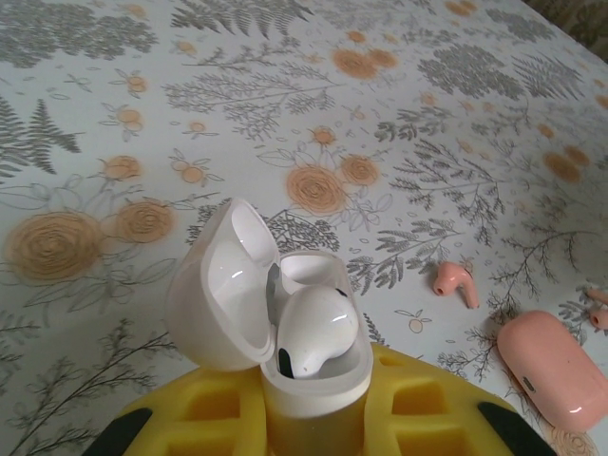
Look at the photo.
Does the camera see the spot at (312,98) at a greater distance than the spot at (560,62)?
no
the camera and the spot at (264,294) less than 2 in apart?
no
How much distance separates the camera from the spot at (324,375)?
It's 2.6 in away.
